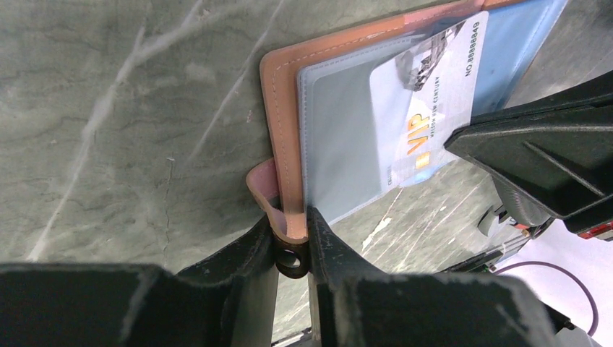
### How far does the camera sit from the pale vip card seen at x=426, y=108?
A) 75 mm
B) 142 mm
B) 142 mm

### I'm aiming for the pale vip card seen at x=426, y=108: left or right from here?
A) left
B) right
B) right

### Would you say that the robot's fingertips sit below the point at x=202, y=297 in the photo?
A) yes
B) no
B) no

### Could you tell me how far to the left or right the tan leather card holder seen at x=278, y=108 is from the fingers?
left: 3 mm

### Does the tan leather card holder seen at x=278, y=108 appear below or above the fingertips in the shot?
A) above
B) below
A) above

